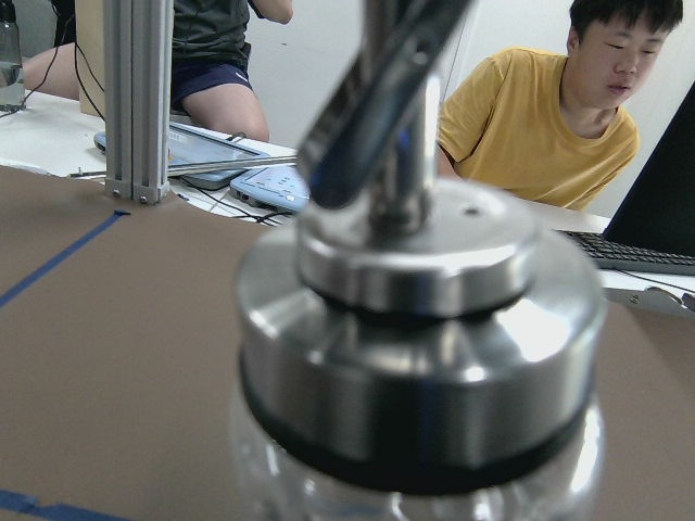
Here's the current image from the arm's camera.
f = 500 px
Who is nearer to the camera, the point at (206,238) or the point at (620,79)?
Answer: point at (206,238)
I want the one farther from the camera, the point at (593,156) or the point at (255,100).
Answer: point at (255,100)
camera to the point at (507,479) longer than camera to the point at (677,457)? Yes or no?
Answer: No.
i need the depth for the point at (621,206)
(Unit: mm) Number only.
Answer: 679
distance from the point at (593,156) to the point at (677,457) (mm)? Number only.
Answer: 969
